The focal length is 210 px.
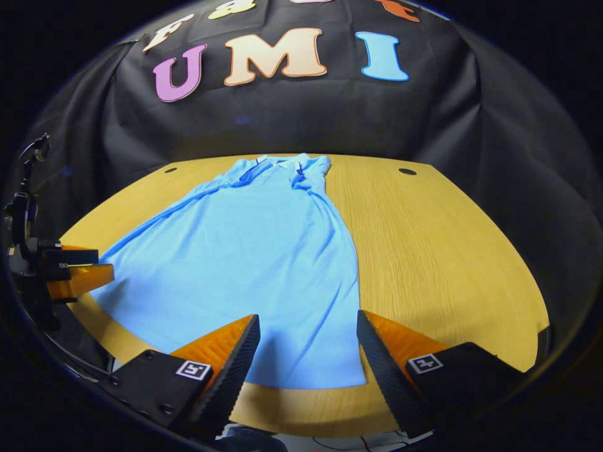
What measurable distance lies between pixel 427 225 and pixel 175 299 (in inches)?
15.24

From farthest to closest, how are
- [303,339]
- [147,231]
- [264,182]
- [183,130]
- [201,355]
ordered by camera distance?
[183,130] > [264,182] > [147,231] > [303,339] > [201,355]

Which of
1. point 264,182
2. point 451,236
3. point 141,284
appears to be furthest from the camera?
point 264,182

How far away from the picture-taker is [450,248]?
238 mm

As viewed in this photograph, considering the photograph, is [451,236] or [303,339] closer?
[303,339]

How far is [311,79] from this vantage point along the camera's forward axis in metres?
0.495

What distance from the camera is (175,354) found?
0.231 ft

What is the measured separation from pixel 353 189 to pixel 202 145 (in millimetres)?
635

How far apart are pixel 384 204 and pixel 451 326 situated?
26.7 cm

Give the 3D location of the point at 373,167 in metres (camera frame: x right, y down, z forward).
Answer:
(0.208, -0.193, 0.535)

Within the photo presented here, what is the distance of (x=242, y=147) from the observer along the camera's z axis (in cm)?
68.5

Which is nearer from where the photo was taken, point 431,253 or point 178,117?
point 431,253

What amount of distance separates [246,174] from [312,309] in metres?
0.373

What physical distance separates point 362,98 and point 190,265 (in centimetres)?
70.9

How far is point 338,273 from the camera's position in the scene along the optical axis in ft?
0.719

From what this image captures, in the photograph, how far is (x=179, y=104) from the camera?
1.717 feet

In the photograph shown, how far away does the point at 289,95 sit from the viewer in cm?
54.2

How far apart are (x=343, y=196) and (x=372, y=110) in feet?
1.449

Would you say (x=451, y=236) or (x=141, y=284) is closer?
(x=141, y=284)

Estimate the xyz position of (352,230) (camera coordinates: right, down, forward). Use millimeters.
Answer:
(74, 8, 288)

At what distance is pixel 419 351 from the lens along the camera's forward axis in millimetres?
73

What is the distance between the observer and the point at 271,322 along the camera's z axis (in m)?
0.170

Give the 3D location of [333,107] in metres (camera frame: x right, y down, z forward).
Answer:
(0.104, -0.452, 0.558)
